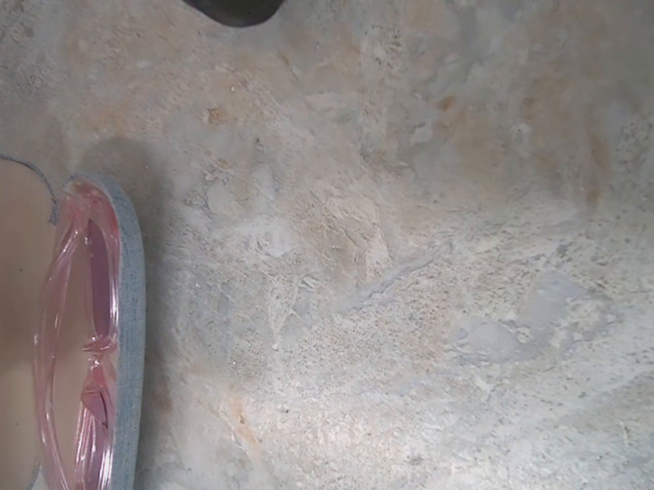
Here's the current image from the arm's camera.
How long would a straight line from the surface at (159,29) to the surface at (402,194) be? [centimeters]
~12.8 centimeters
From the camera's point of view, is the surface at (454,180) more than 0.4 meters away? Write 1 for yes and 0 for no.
0
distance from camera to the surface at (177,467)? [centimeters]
~25.3 centimeters
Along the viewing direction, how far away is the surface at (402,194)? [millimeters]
~198 millimeters
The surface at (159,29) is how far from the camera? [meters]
~0.233 meters
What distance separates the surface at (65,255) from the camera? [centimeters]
~23.1 centimeters
